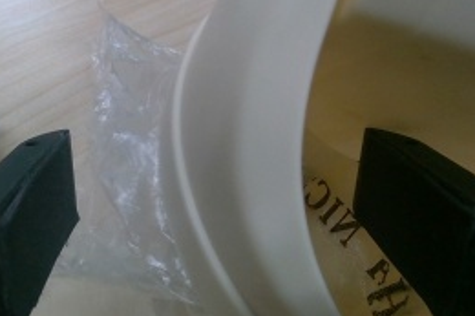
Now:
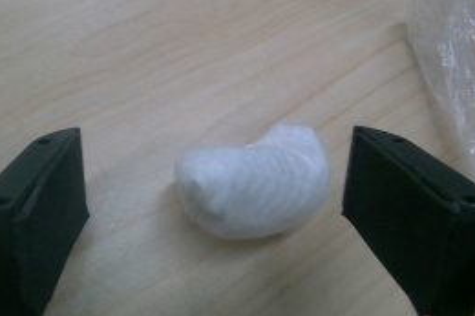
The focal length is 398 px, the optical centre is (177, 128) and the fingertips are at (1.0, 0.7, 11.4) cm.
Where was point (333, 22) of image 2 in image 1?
[60, 53]
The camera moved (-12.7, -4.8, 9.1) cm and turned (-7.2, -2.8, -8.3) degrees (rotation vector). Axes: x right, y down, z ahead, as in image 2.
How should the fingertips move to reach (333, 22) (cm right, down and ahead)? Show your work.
In image 1: (60, 53)
Lens distortion: small
Corrected for the turn = (60, 53) rotated by (7.2, 2.8, 8.3) degrees = (93, -14)
Parallax in x = 93 - 333 = -240 px
Pixels from centre = 93 - 177 = -84 px
Depth = (focal length * move right - pixels from centre * move ahead) / parallax = (398 * (-12.7) - (-84) * 9.1) / (-240) = (-5054.6 - (-764.4)) / (-240) = -4290.2 / (-240) = 17.9 cm
Right of the camera = (x - centre x) * depth / focal length = (333 - 177) * 17.9 / 398 = 7.0 cm
Down from the camera = (y - centre y) * depth / focal length = (22 - 128) * 17.9 / 398 = -4.8 cm
Offset = (right, down, depth) - fingertips = (7.0, -4.8, 17.9) - (1.0, 0.7, 11.4) = (6.0, -5.5, 6.5) cm
Between the fingers? no
